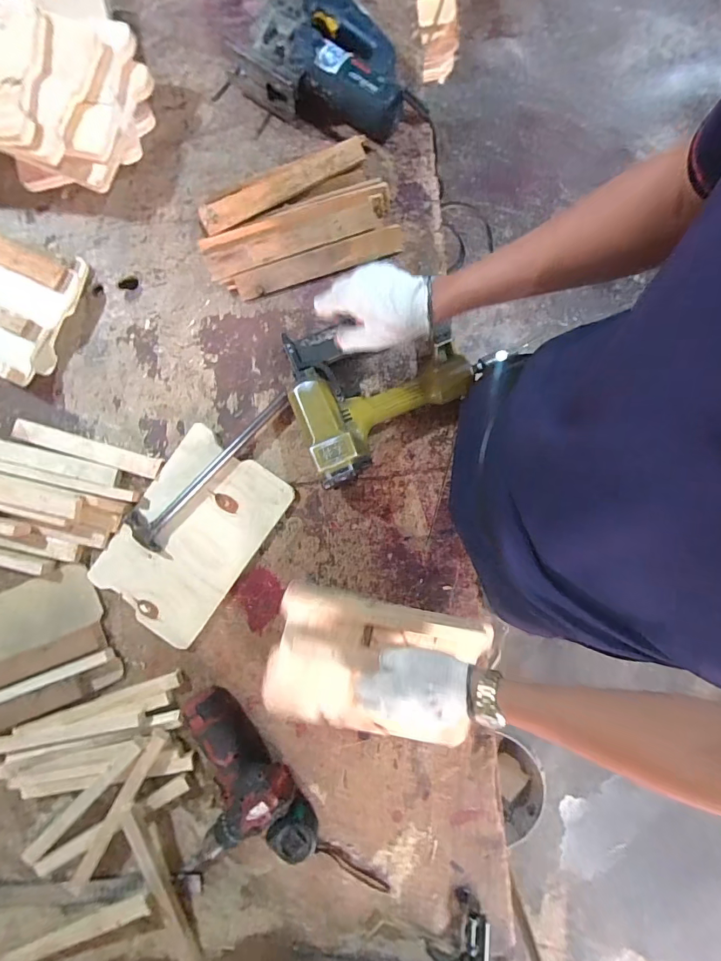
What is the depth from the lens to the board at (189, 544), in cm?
63.2
